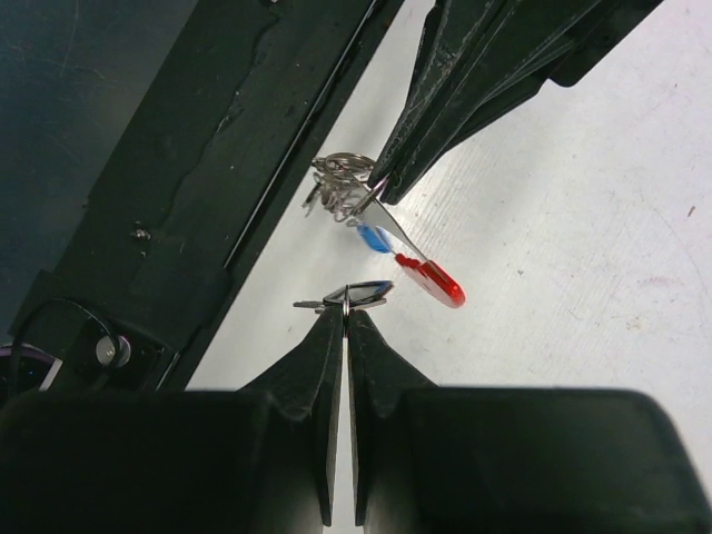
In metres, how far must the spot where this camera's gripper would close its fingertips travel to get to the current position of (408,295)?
0.267

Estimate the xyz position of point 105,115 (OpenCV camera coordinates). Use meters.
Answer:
(-0.220, -0.133, 0.385)

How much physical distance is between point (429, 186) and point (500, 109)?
0.832 feet

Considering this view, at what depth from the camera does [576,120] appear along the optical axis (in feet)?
1.375

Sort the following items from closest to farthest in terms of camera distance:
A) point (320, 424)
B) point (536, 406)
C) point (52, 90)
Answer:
point (536, 406) → point (320, 424) → point (52, 90)

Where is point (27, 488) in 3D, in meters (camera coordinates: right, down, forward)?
(-0.022, 0.015, 0.029)

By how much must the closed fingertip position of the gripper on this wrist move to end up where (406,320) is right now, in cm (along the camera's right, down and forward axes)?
(5.2, 3.3, 26.2)

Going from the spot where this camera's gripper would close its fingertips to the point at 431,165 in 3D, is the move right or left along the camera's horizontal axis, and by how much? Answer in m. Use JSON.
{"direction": "right", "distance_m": 0.028}

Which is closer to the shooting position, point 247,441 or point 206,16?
point 247,441

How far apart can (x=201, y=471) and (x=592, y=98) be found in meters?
0.491

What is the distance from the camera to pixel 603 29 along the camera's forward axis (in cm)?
13.8

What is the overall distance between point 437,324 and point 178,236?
0.824 feet

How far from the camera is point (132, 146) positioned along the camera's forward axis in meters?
0.387

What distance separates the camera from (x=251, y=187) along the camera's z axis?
0.399 m

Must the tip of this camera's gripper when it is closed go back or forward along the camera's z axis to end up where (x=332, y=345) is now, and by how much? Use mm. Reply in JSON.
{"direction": "back", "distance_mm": 38}

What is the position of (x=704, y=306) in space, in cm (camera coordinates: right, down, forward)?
(35.1, 4.1, 43.3)

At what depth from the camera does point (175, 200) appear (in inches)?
15.42

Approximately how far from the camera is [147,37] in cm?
38.5

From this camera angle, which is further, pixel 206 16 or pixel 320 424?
pixel 206 16

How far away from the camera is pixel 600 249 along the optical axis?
42.4cm

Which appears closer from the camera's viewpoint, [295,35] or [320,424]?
[320,424]

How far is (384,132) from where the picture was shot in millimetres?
406

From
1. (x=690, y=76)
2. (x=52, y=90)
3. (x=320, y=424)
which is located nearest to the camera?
(x=320, y=424)

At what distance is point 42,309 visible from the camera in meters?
0.383

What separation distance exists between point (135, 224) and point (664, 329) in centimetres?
51.6

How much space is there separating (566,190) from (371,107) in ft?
0.670

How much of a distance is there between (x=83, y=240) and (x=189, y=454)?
1.391 ft
